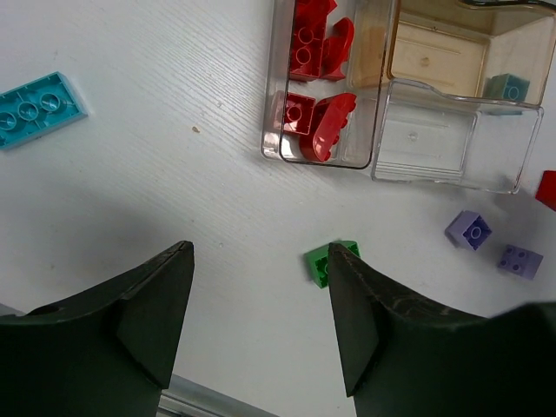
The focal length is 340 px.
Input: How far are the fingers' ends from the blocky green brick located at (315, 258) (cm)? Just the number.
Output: 18.4
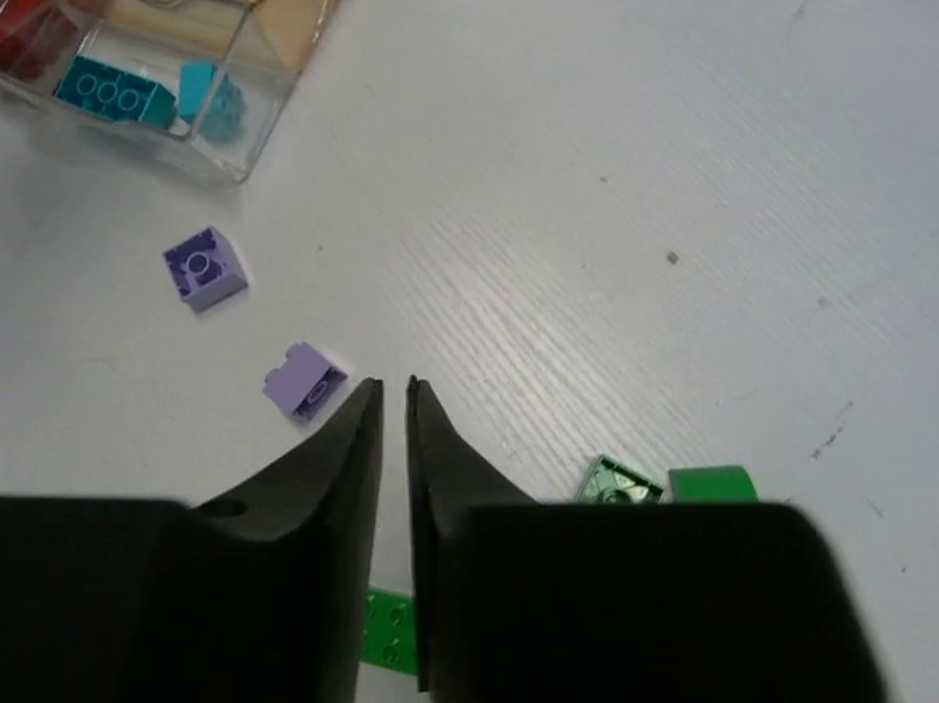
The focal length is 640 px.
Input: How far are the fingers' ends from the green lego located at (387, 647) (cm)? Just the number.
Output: 19.2
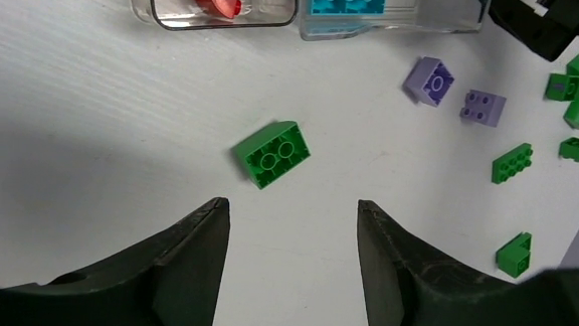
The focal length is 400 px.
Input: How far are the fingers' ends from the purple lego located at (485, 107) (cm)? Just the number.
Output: 32.0
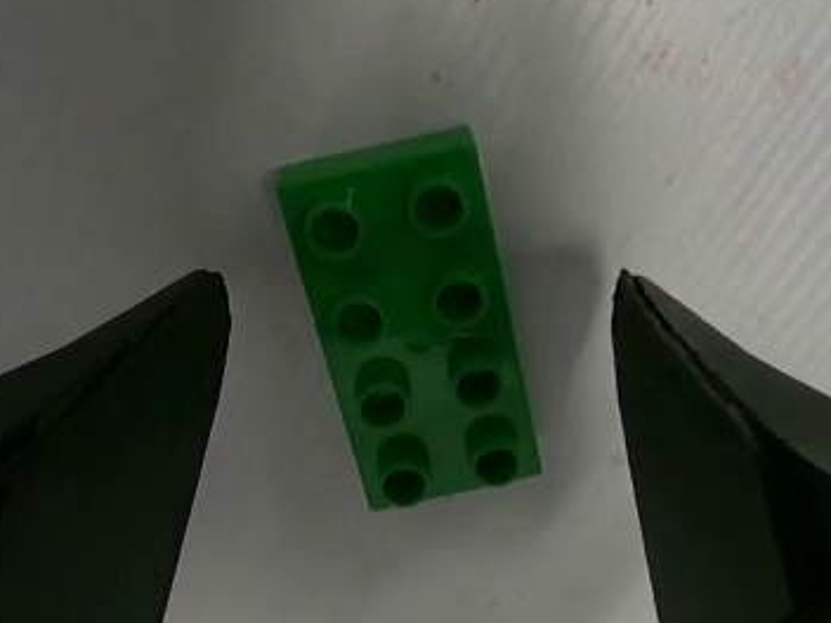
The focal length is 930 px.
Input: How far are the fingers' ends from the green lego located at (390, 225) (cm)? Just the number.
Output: 1.2
